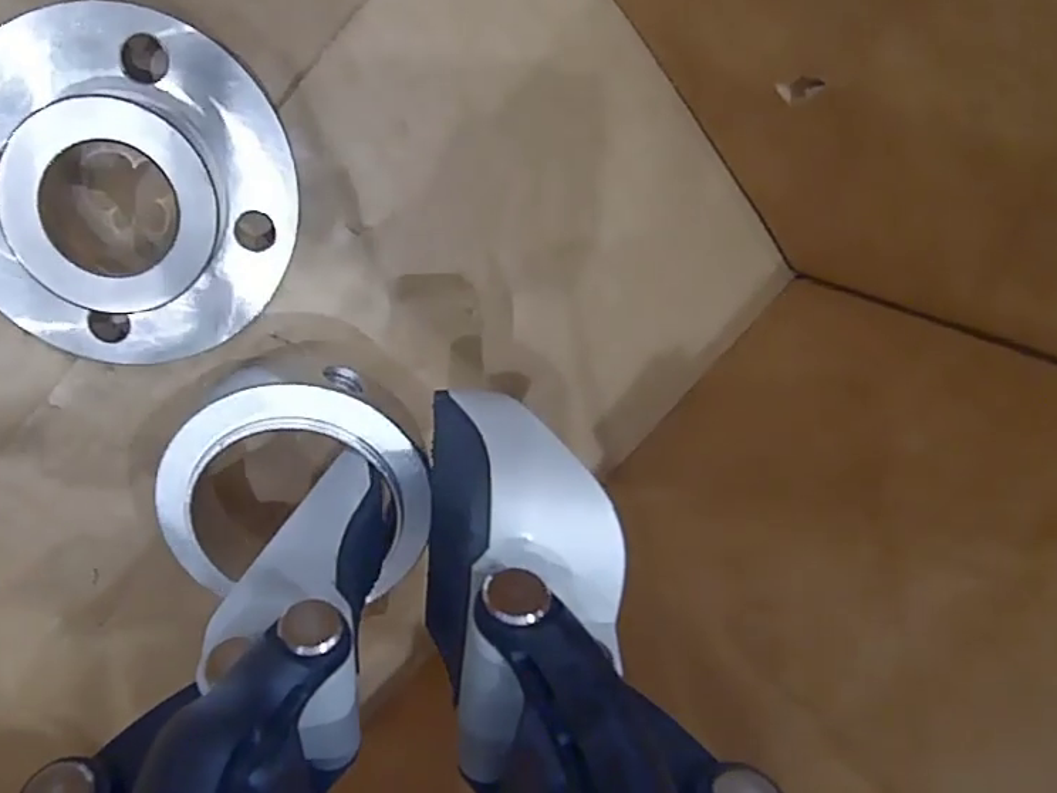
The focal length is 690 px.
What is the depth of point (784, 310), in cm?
17.2
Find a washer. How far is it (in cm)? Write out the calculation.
Location: (61, 78)
Edges: (115, 2), (115, 361)
Size in the image = 361 − 2 = 359 px
Real size ≈ 6.0 cm
Depth = focal length × real size / size in the image = 690 × 6.0 / 359 = 11.5 cm
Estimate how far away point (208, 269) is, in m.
0.12
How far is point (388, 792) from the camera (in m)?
0.17
